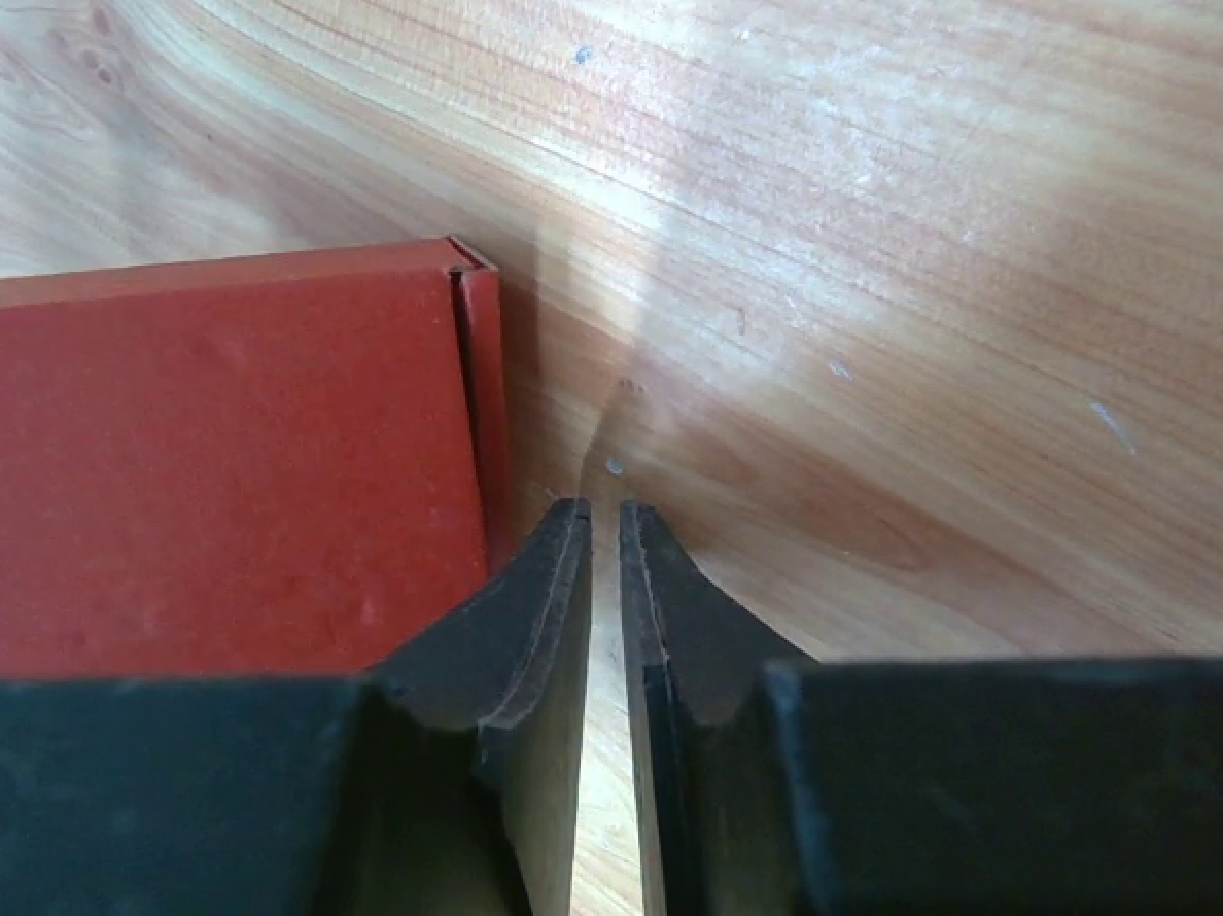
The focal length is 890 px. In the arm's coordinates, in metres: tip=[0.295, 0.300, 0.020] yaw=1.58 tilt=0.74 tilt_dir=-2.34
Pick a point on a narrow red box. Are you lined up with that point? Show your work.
Narrow red box: at (132, 472)
Spot straight below the gripper: (602, 505)
Error right in the image: about -0.050 m
Error up in the image: about 0.015 m
Image right, in the arm's axes = (cos(yaw), sin(yaw)) = (cos(1.58), sin(1.58)) = (-0.009, 1.000)
Image up, in the arm's axes = (-sin(yaw), cos(yaw)) = (-1.000, -0.009)
Move = error right * image right + error up * image up = -0.050 * (-0.009, 1.000) + 0.015 * (-1.000, -0.009) = (-0.015, -0.050) m
Target = tip + move = (0.295, 0.300) + (-0.015, -0.050) = (0.280, 0.250) m
Length of the move = sqrt((-0.015)^2 + (-0.050)^2) = 0.052 m
Lined up (within 0.02 m)? 0.052 >= 0.02, so no
